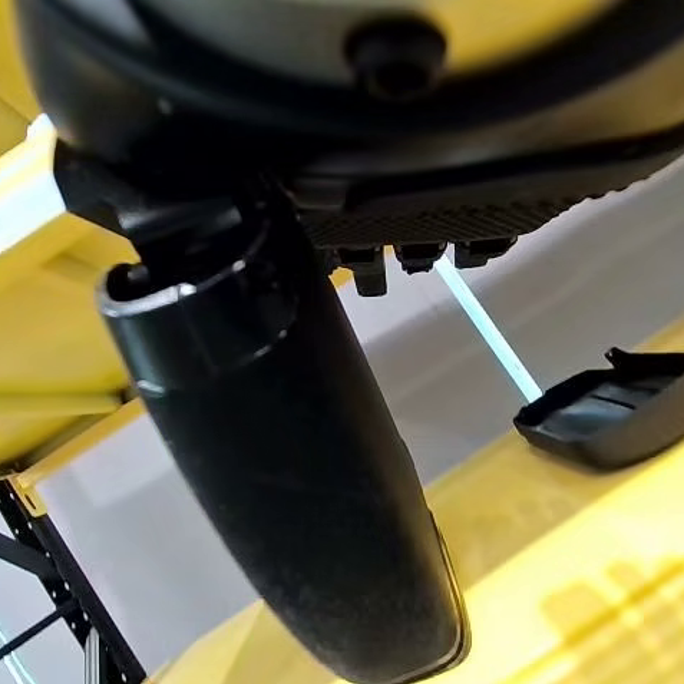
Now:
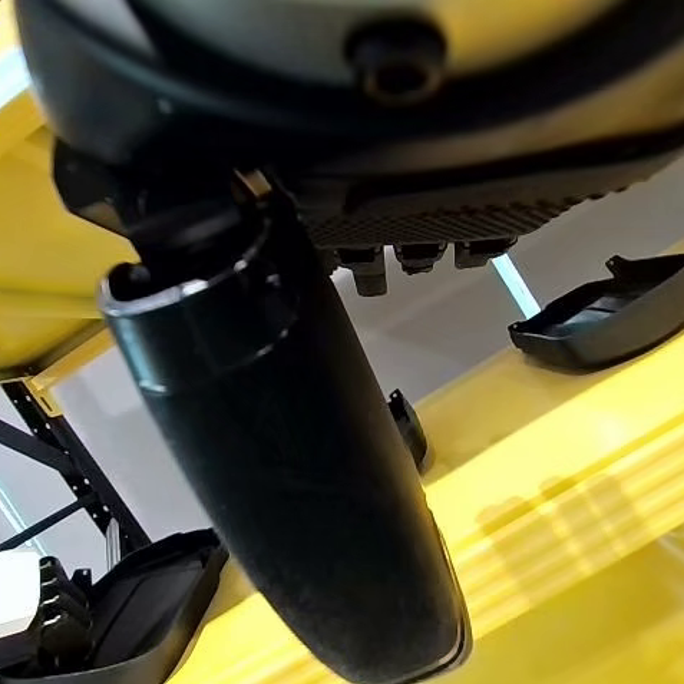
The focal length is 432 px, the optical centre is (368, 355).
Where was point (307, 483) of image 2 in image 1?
on the gripper
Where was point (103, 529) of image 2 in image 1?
[82, 641]
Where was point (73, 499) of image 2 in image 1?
[52, 608]
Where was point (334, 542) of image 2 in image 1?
on the gripper
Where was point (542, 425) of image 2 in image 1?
[568, 536]
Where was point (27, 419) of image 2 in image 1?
[10, 520]
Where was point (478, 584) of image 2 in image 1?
out of view
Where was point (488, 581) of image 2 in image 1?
out of view
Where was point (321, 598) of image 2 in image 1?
on the gripper
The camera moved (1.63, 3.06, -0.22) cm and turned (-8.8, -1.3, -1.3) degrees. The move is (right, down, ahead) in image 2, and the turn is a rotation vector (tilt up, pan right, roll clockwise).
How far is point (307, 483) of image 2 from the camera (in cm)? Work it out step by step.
In image 1: it moves with the camera, so can't triangulate
Depth by eye ≈ 6.2 cm
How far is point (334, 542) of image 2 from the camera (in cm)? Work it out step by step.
In image 1: it moves with the camera, so can't triangulate
Depth by eye ≈ 6.8 cm
